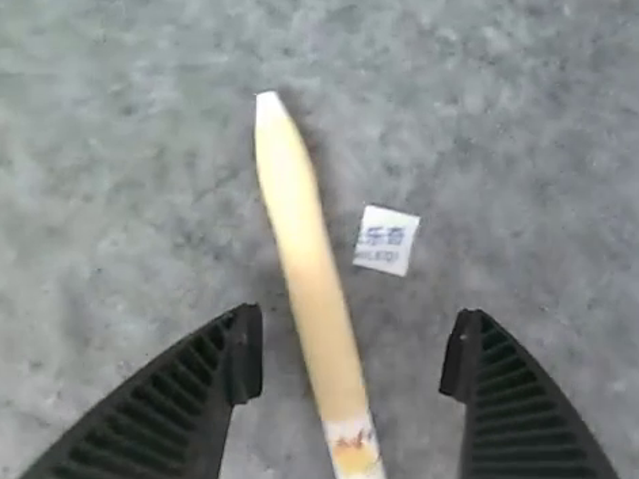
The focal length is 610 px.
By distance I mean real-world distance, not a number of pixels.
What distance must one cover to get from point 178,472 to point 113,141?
66 mm

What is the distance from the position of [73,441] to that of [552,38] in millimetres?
122

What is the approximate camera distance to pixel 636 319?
148 mm

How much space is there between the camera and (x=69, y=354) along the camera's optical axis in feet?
0.412

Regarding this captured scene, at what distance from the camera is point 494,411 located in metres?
0.098

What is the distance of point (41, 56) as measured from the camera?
0.116 m

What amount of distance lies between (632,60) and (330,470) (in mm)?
115

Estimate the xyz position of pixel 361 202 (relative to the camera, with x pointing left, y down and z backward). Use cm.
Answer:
(-0.9, -0.8, -13.2)

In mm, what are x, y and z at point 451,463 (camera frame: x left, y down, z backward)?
(-31, 52, -145)

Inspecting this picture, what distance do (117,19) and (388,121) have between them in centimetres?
5.8

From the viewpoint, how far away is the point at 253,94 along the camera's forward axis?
12.5 cm

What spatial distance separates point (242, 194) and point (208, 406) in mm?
45

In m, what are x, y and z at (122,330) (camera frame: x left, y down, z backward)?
(0.041, 0.019, -0.127)

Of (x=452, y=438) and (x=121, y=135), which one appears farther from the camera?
(x=452, y=438)

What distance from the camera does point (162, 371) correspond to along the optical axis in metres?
0.103

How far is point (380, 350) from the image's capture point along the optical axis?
13.8cm

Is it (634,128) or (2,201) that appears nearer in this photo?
(2,201)

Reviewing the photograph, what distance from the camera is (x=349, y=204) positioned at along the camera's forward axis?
0.431ft

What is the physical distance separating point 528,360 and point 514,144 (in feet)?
0.165

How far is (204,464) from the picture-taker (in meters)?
0.093
